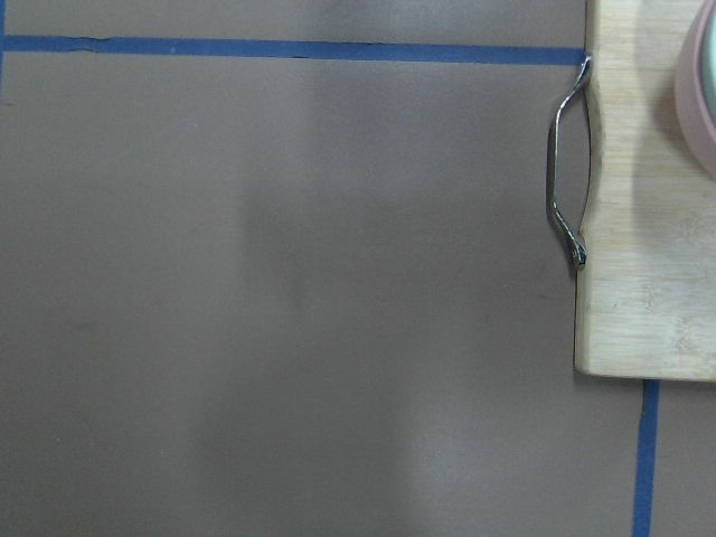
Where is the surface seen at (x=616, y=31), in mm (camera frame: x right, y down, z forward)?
(142, -129, 282)

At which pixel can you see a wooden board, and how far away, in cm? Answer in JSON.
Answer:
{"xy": [648, 223], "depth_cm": 27.9}

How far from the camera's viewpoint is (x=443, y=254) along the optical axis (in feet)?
0.993

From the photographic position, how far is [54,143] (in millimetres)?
319

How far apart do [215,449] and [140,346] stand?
77 millimetres

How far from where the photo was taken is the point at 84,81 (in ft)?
1.042

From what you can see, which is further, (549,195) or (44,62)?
(44,62)

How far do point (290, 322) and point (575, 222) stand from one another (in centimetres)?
17.6

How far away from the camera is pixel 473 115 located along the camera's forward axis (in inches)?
11.88

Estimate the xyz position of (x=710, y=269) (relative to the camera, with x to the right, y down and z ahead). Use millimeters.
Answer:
(190, 1, 277)

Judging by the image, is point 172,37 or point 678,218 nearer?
point 678,218

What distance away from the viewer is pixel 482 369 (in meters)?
0.301

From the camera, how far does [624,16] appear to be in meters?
0.281

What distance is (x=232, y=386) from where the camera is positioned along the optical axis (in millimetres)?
311

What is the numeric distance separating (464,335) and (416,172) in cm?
9.9

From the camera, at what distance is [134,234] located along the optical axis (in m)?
0.315

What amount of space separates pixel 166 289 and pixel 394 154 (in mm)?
160
